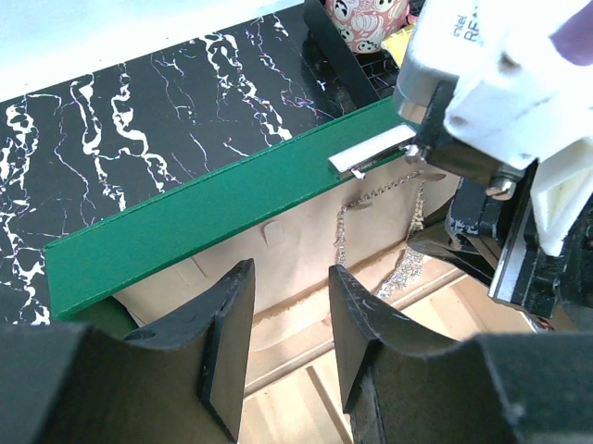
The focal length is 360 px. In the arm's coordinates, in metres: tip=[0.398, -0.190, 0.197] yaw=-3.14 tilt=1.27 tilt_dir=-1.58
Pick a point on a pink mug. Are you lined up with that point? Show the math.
Pink mug: pixel (363, 22)
Going straight down, the gripper lands at: (291, 307)
Gap right in the picture ≈ 0.069 m
Gap up in the picture ≈ 0.295 m
Picture right, in the arm's axes = (cos(yaw), sin(yaw)) = (cos(-3.14), sin(-3.14)) = (-1.000, -0.002)
Picture up, in the arm's axes = (-sin(yaw), cos(yaw)) = (0.002, -1.000)
Move = gap right × picture right + gap up × picture up = 0.069 × (-1.000, -0.002) + 0.295 × (0.002, -1.000) = (-0.068, -0.295) m
Target = tip + move = (0.398, -0.190) + (-0.068, -0.295) = (0.330, -0.485) m
Length of the move = √((-0.068)² + (-0.295)²) = 0.303 m
Lined up (within 0.02 m)? 0.303 ≥ 0.02, so no
